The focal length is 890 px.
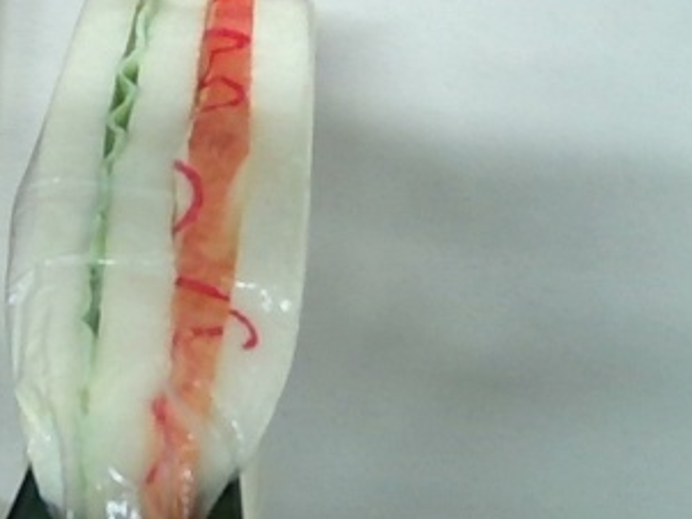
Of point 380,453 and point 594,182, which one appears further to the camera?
point 380,453

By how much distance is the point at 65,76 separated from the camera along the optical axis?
0.155m

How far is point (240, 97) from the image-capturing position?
6.10 inches

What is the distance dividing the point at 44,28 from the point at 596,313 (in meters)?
0.192

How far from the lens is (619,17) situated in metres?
0.266

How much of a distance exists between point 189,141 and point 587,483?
216 mm

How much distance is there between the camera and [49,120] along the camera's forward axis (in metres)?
0.149

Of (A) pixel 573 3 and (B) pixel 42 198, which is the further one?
(A) pixel 573 3

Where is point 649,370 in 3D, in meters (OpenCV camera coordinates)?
(0.094, 0.035, 0.301)

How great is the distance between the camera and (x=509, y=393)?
0.301 metres

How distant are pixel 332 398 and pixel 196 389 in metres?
0.168

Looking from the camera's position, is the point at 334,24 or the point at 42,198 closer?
the point at 42,198

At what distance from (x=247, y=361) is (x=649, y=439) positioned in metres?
0.208

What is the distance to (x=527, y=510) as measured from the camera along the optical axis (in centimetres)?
31.5

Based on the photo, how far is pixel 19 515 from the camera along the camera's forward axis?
12.9 cm

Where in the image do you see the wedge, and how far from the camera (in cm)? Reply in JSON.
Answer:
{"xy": [166, 311], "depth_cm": 13.6}

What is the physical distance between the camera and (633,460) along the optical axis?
0.311 metres

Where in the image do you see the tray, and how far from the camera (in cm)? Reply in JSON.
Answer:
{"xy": [612, 221], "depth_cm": 28.5}

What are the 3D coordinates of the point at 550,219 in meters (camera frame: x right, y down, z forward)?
(0.061, -0.013, 0.284)
